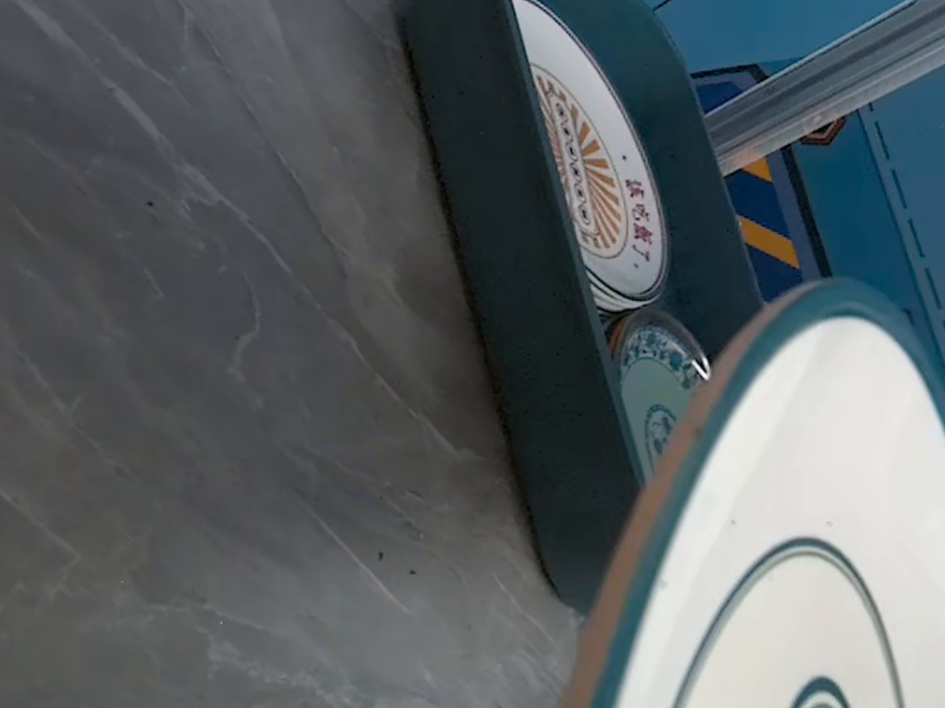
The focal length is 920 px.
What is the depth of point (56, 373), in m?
0.26
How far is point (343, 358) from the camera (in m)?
0.36
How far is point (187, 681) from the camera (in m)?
0.26
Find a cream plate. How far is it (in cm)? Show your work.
Location: (605, 177)
Opposite edges: (561, 22), (640, 304)
Size in the image = √((640 − 561)² + (304 − 22)²) = 293 px
Real size ≈ 17.1 cm
Distance = focal length × real size / size in the image = 920 × 17.1 / 293 = 53.7 cm
